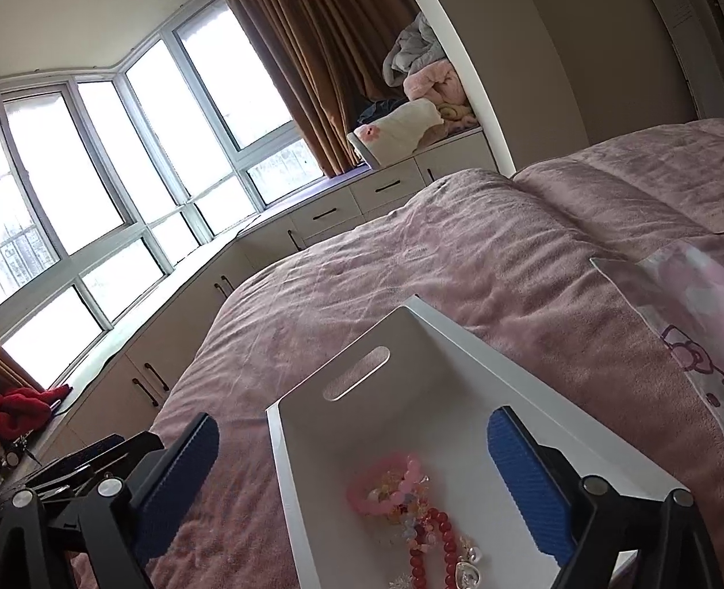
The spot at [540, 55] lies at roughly 103.1 cm from the camera.
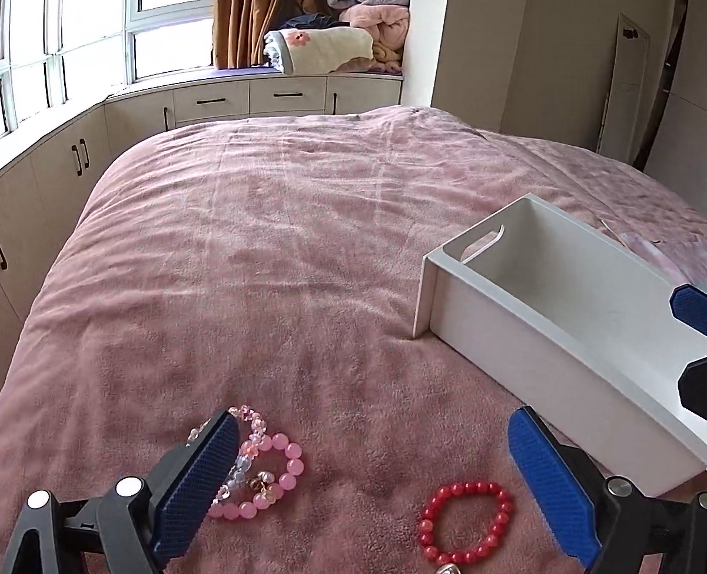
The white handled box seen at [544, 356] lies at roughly 23.4 cm from the camera.
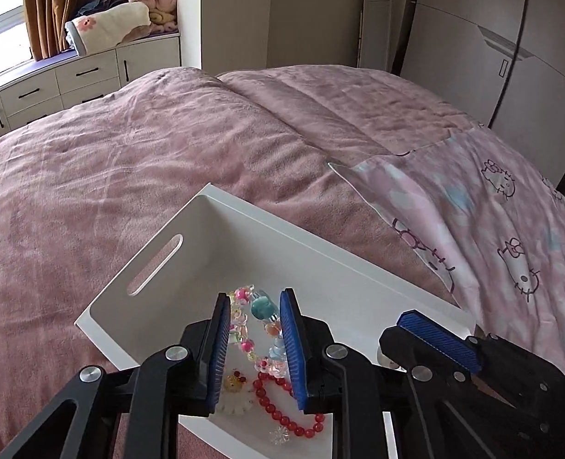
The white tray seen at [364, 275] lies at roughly 22.1 cm from the camera.
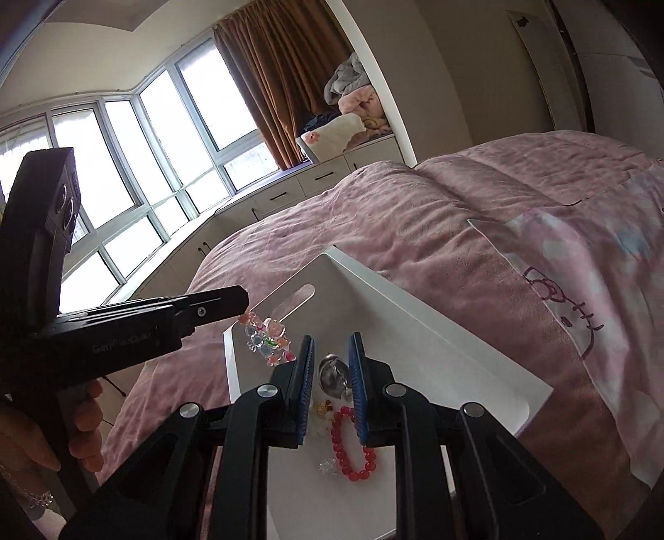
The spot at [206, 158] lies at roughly 211.4 cm from the camera.
